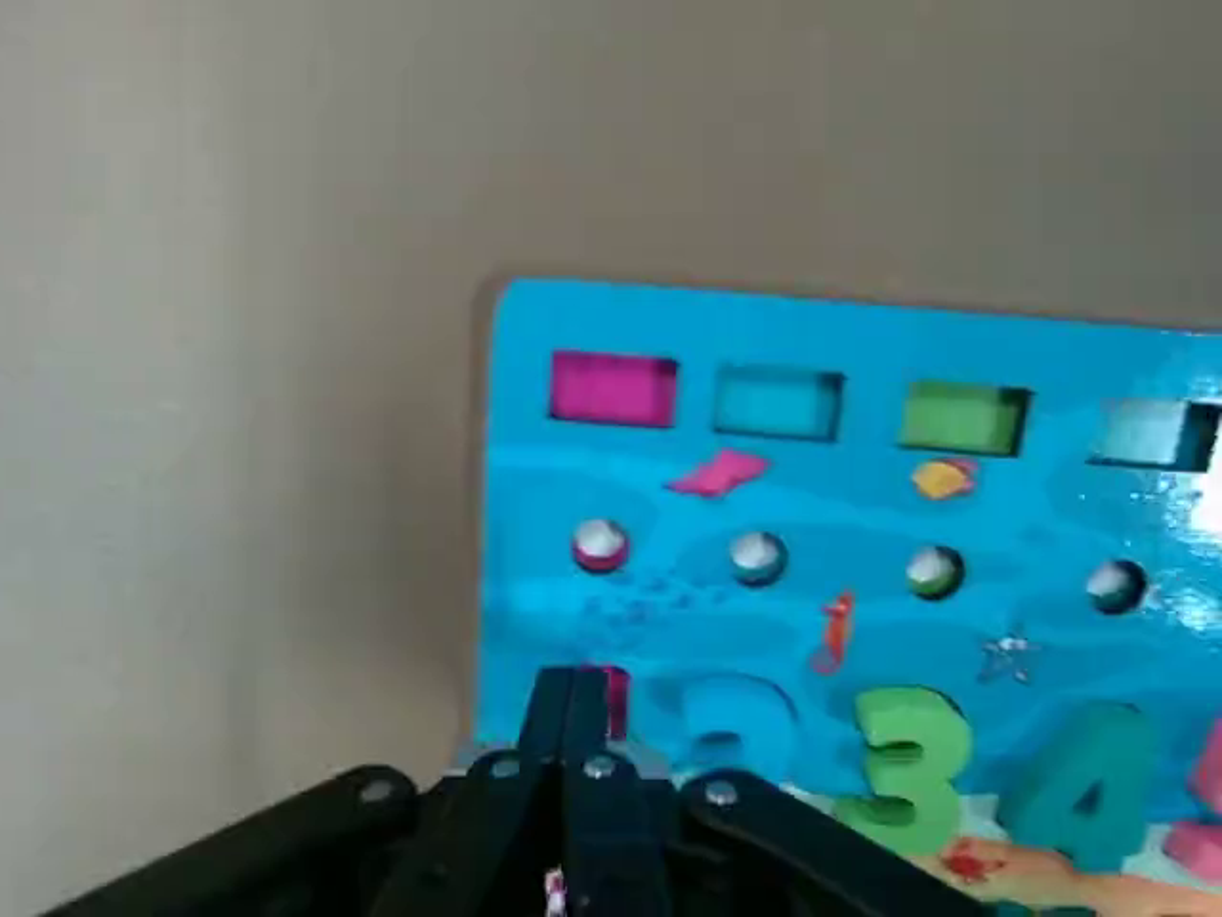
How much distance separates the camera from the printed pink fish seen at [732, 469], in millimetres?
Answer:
About 152 mm.
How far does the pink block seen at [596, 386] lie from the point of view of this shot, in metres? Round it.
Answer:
About 0.15 m.
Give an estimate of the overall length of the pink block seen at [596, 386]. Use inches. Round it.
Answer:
About 1 in.
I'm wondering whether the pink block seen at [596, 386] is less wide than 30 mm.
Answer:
Yes.
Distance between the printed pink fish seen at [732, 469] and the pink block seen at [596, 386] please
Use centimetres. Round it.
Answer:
About 3 cm.
